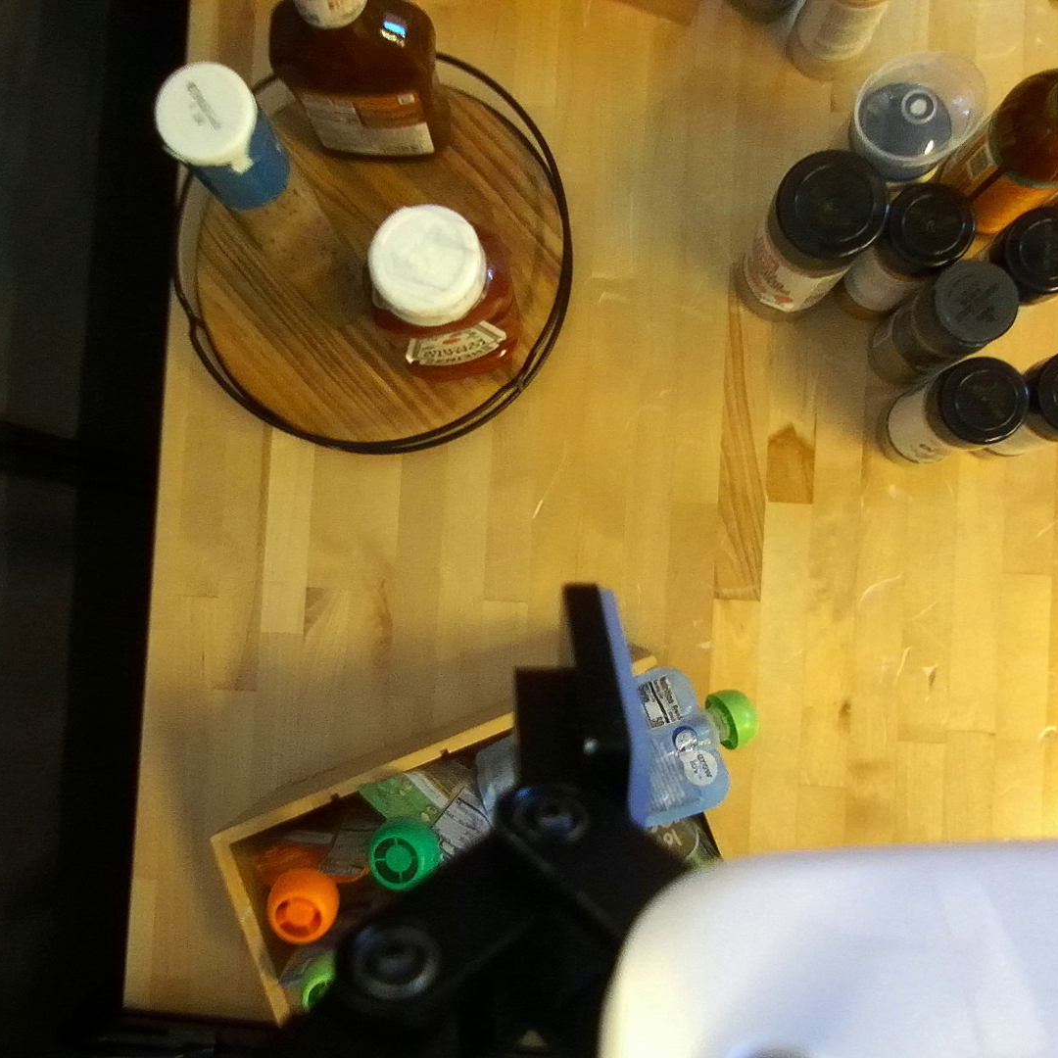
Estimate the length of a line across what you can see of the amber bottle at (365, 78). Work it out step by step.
Actual size ≈ 8.1 cm
Opposite edges: (280, 78), (436, 78)
Size in the image = 436 − 280 = 156 px
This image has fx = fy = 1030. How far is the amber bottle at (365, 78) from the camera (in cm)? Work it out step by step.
Depth = focal length × actual size ÷ size in the image = 1030 × 8.1 ÷ 156 = 53.5 cm
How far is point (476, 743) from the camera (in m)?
0.598
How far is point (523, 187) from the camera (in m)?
0.623
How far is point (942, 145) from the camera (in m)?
0.495
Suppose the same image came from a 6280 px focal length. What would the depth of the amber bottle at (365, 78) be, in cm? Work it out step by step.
Depth = focal length × actual size ÷ size in the image = 6280 × 8.1 ÷ 156 = 326.1 cm
